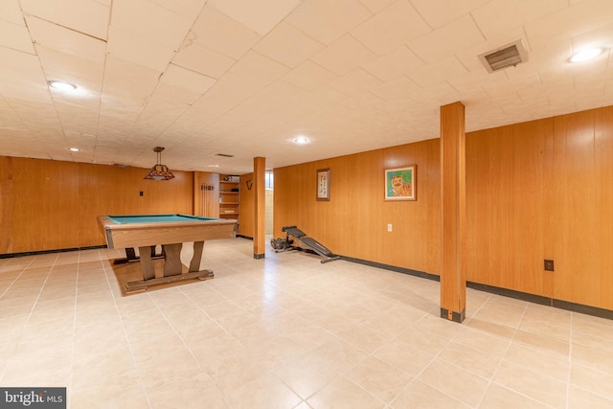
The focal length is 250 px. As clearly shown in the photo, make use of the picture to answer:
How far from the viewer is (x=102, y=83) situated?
253 centimetres

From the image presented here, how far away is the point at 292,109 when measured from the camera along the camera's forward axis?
323cm

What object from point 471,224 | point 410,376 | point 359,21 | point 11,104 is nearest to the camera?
point 359,21

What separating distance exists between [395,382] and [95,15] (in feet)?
10.7

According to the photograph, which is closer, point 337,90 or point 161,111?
point 337,90

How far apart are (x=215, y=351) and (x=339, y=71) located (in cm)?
282

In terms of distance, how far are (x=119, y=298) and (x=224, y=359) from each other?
7.88 feet

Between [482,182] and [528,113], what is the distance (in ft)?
3.61

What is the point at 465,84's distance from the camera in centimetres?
254

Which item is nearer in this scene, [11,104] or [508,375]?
[508,375]

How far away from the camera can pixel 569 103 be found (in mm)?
2959

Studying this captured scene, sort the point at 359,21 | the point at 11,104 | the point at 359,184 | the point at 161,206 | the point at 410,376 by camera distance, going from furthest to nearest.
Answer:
the point at 161,206 > the point at 359,184 > the point at 11,104 > the point at 410,376 > the point at 359,21

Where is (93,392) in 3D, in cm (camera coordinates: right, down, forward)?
(-151, 133, 179)

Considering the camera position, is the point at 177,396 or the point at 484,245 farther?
the point at 484,245

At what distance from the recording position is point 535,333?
8.68ft

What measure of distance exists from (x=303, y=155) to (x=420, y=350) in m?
4.82

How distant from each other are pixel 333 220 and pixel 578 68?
4830 millimetres

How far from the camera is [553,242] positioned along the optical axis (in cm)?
335

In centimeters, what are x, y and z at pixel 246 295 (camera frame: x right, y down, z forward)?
(-89, 135, 374)

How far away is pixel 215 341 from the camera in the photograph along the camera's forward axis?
249 centimetres

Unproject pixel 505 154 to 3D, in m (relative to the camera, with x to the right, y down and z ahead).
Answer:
(2.96, -0.74, 3.75)

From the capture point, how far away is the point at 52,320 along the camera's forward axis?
2.88 m

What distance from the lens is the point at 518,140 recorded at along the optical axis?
3.63 m
